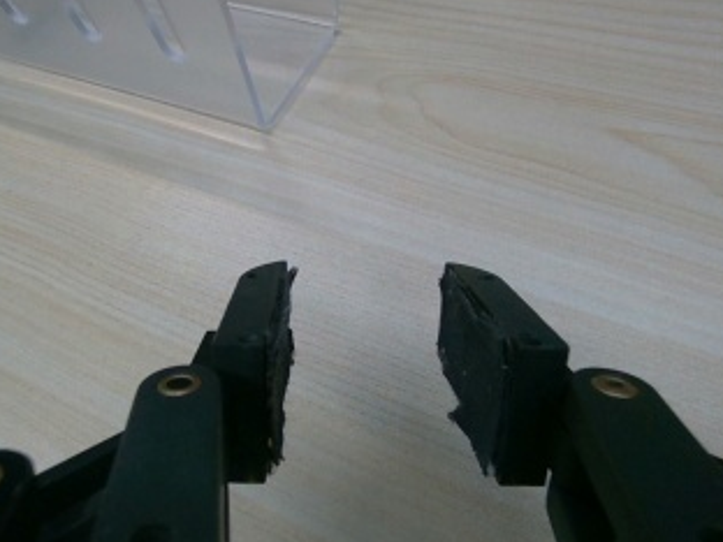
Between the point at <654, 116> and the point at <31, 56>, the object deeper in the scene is the point at <31, 56>.
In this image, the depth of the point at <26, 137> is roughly 198 mm.
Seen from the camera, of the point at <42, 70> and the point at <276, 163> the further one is the point at <42, 70>.
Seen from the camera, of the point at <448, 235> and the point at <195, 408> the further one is the point at <448, 235>.
